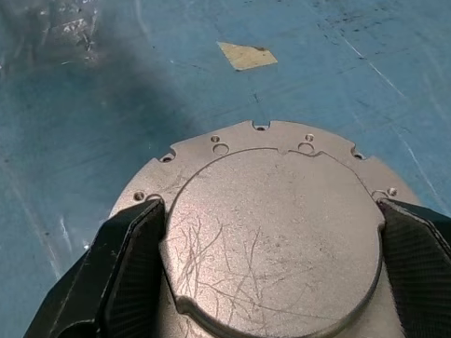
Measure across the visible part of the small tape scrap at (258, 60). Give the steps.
Physical span ≈ 2.9 cm
Endpoints: (225, 55), (276, 63)
Span in pixels = sqrt((276 - 225)^2 + (63 - 55)^2) = 52 px
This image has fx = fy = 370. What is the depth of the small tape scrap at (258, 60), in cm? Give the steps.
Distance from the camera = focal length * physical span / span in pixels = 370 * 2.9 / 52 = 20.6 cm
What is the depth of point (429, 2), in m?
0.227
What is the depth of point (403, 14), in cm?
22.0
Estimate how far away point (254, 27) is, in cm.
21.5
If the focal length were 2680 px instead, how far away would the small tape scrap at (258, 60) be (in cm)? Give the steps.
Distance from the camera = focal length * physical span / span in pixels = 2680 * 2.9 / 52 = 149.5 cm
